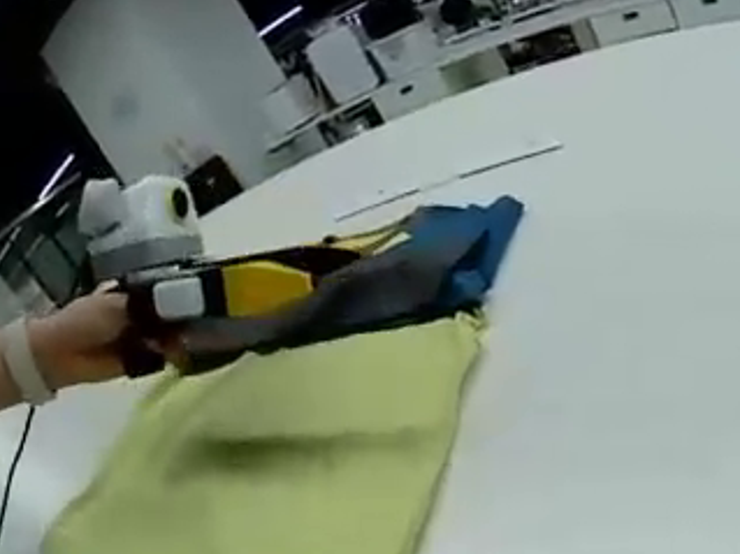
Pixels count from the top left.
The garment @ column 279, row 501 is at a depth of 23.0 centimeters.
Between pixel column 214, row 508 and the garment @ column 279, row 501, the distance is 5.1 centimeters.
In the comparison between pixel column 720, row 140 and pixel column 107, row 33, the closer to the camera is pixel column 720, row 140.
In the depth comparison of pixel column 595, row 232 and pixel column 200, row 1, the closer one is pixel column 595, row 232.
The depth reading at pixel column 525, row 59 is 417.7 centimeters.
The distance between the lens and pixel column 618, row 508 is 14.3 centimeters.
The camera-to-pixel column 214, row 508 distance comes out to 25.0 centimeters.
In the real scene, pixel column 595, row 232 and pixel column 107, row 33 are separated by 322.4 centimeters, point to point.
